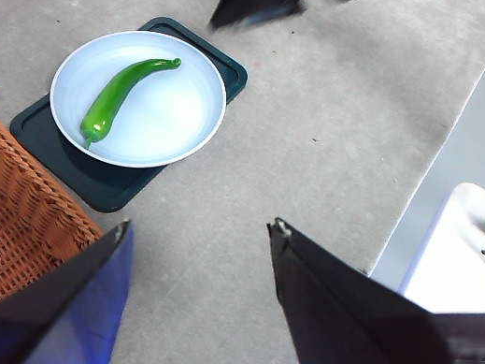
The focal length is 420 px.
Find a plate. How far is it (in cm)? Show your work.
Pixel: (172, 111)
Opposite edges: (49, 99), (225, 99)
Apparent size = 225 − 49 = 176 px
True size ≈ 20.2 cm
Distance from the camera = focal length × true size / apparent size = 420 × 20.2 / 176 = 48.2 cm
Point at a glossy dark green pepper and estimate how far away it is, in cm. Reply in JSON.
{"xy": [97, 123], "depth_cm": 46.4}
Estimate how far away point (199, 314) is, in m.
0.397
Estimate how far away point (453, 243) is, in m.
0.465
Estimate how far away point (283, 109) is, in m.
0.542
